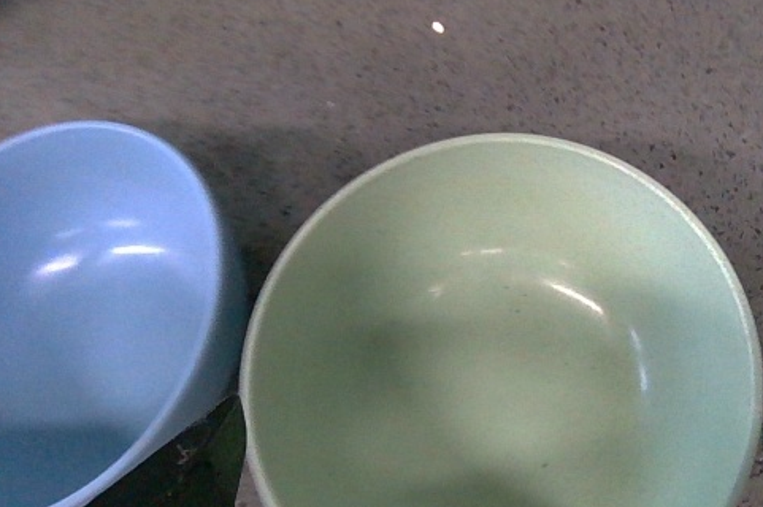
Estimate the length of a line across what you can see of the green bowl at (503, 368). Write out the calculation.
Actual span ≈ 12.7 cm
Opposite edges: (241, 388), (760, 388)
Apparent span = 760 - 241 = 519 px
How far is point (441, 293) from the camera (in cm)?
21.7
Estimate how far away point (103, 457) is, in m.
0.23
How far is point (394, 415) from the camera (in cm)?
21.5
